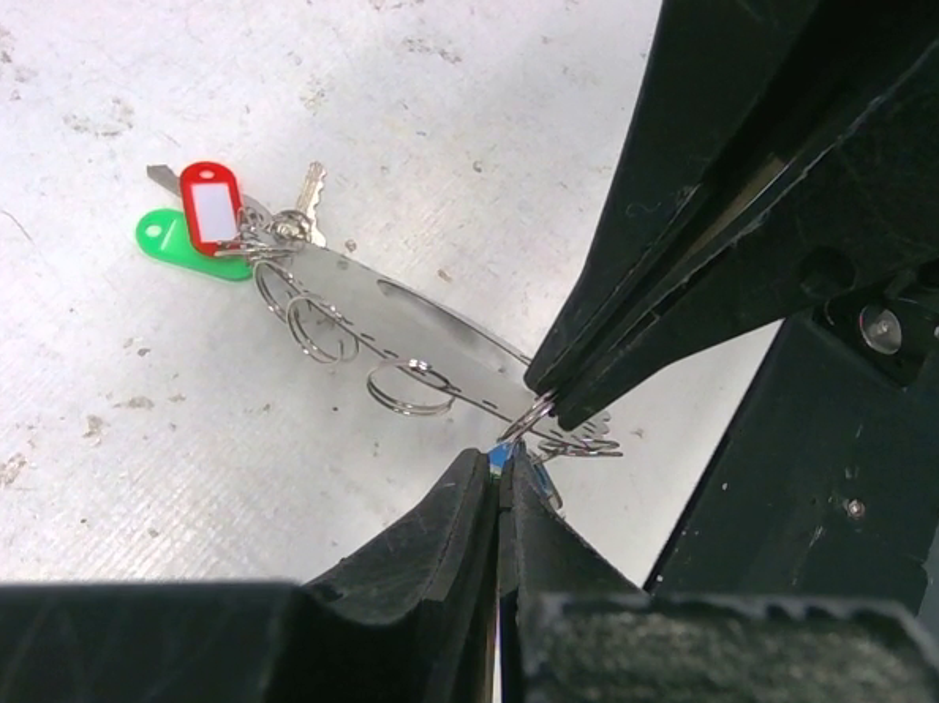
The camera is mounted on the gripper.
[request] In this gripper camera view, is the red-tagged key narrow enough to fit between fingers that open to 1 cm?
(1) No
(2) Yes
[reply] (1)
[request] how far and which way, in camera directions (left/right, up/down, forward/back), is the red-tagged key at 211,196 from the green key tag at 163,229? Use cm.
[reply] Right 1.7 cm / up 1.5 cm / forward 0.6 cm
